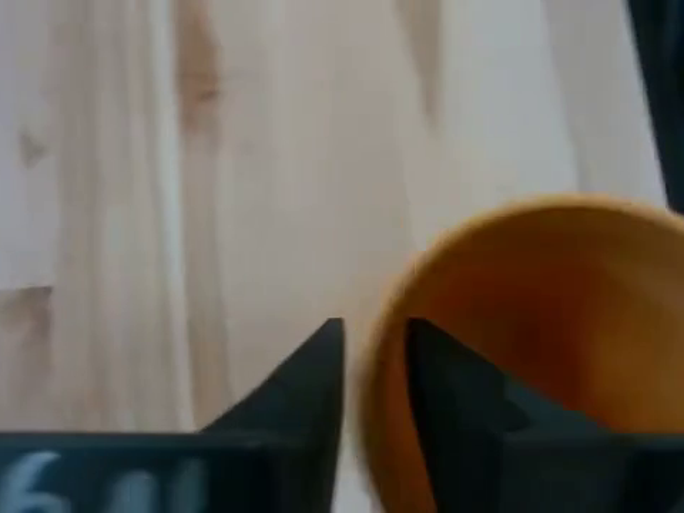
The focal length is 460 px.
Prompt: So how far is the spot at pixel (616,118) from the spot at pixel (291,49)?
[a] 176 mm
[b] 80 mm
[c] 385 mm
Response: a

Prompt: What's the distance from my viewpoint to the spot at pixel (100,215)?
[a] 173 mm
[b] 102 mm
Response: a

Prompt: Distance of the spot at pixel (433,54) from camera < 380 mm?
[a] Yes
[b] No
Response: a

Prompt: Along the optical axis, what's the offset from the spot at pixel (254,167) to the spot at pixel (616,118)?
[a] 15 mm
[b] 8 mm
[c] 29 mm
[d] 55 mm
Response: d

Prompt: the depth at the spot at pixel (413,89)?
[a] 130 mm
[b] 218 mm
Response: b

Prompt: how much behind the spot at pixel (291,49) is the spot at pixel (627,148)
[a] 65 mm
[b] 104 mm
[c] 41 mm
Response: c

